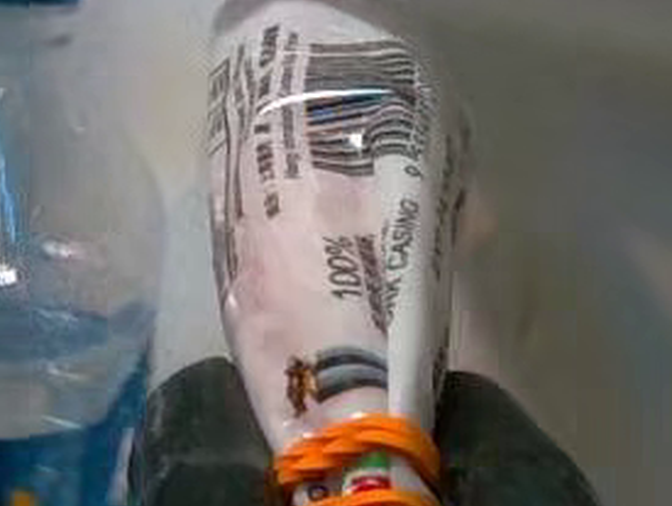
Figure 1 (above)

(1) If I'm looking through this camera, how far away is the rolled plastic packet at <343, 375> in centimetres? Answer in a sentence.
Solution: In camera coordinates, the rolled plastic packet at <343, 375> has a depth of 7.6 cm.
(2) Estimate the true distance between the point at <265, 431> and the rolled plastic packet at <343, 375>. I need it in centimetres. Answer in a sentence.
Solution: Between the point at <265, 431> and the rolled plastic packet at <343, 375>, the distance is 0.8 cm.
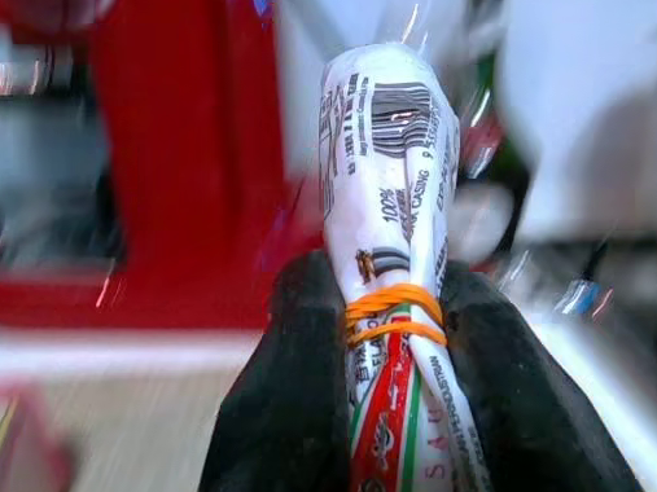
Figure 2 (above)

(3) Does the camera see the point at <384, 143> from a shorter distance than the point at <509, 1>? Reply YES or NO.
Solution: YES
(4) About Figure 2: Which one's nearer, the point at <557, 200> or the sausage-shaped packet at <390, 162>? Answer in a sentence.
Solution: Between the point at <557, 200> and the sausage-shaped packet at <390, 162>, the lens is nearest to the sausage-shaped packet at <390, 162>.
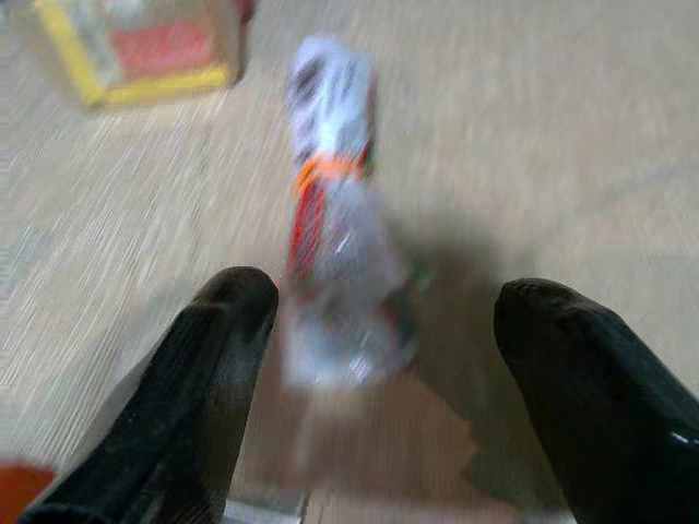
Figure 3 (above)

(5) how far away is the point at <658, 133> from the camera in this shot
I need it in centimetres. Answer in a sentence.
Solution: From where the picture was taken, the point at <658, 133> is about 14.5 cm away.
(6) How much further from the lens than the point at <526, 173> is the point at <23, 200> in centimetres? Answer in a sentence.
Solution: The depth gap between the point at <526, 173> and the farther point at <23, 200> is 3.6 cm.
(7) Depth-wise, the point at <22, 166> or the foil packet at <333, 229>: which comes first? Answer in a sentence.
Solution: Between the point at <22, 166> and the foil packet at <333, 229>, the one that comes first in depth is the foil packet at <333, 229>.
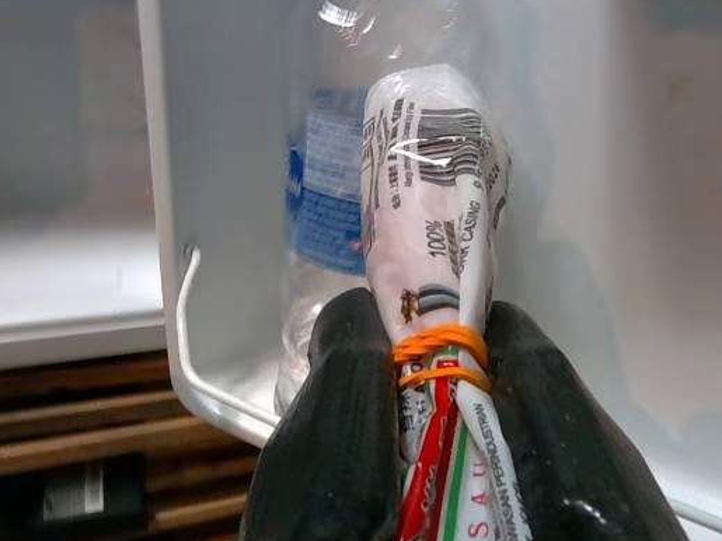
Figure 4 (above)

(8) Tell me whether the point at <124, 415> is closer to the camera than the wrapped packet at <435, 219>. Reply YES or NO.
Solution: NO
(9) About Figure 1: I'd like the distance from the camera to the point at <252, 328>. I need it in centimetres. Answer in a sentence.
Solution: Measured from the camera, the point at <252, 328> is 8.2 cm away.
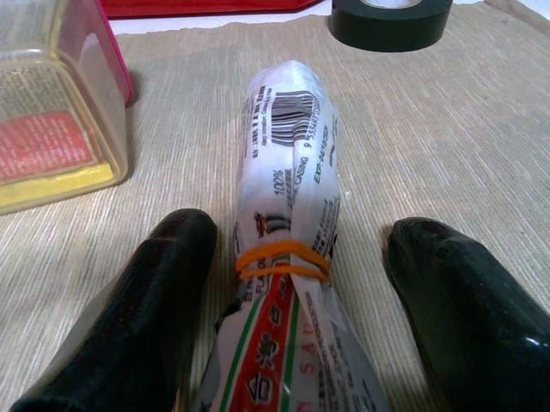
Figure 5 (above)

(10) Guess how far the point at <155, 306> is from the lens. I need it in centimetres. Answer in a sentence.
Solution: The camera sees the point at <155, 306> at a depth of 6.2 cm.
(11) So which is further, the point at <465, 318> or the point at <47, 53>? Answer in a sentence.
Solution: Of the point at <465, 318> and the point at <47, 53>, the one farther from the camera is the point at <47, 53>.
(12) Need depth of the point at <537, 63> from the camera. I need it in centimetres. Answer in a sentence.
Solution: Relative to the camera, the point at <537, 63> sits at a depth of 17.1 cm.
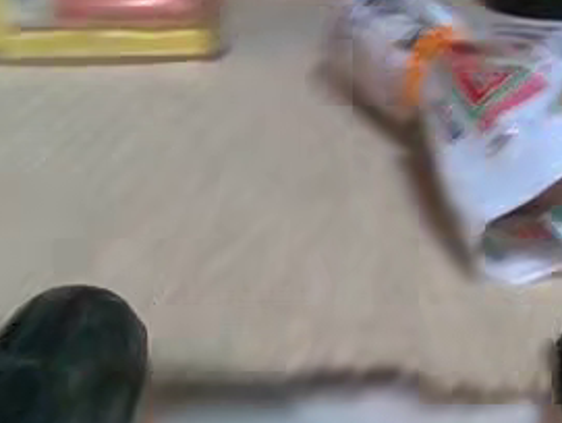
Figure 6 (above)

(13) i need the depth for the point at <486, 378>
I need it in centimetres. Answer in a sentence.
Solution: Looking through the camera, the point at <486, 378> is about 10.5 cm away.
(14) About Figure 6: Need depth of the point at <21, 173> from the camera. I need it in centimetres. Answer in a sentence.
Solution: The point at <21, 173> appears at a camera distance of 17.4 cm.
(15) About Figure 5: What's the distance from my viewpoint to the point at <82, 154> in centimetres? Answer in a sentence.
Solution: The camera's distance to the point at <82, 154> comes out to 11.7 cm.
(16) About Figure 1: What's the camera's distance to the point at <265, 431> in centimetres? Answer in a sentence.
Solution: The camera's distance to the point at <265, 431> comes out to 7.6 cm.
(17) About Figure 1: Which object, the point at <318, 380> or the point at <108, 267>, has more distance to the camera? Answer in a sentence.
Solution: Measured from the camera, the farther of the point at <318, 380> and the point at <108, 267> is the point at <108, 267>.
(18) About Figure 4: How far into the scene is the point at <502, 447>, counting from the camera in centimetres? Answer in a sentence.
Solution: The point at <502, 447> appears at a camera distance of 6.3 cm.
